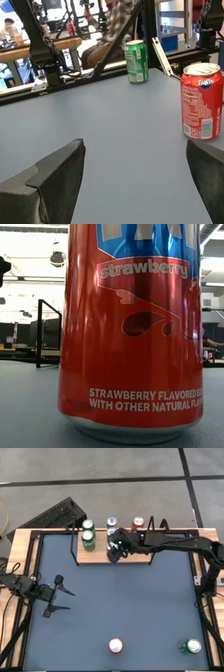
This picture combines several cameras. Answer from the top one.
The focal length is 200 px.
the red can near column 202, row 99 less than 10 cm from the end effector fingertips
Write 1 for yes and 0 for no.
0
